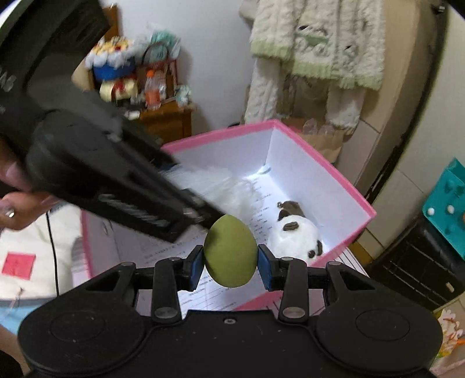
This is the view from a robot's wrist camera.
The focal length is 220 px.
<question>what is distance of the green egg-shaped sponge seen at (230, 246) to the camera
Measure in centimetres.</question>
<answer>Roughly 13 centimetres from the viewpoint.</answer>
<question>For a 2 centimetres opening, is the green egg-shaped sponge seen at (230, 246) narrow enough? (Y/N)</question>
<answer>N</answer>
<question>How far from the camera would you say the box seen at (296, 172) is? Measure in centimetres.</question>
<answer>I'd say 31 centimetres.</answer>
